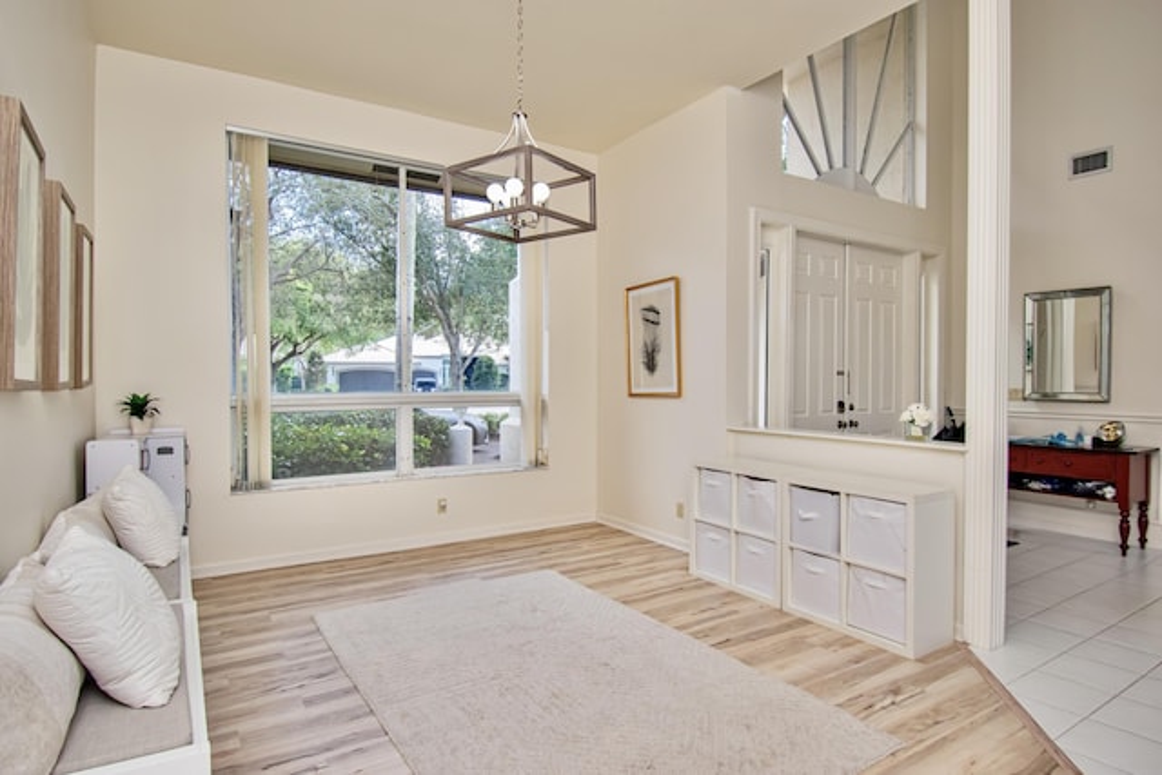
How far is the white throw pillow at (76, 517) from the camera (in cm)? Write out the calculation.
Edges: (37, 550), (112, 529)
Physical size: about 29.0 cm
Apparent size = sqrt((112 - 37)^2 + (550 - 529)^2) = 78 px
Focal length: about 630 px
Depth = focal length * physical size / apparent size = 630 * 29.0 / 78 = 234.2 cm
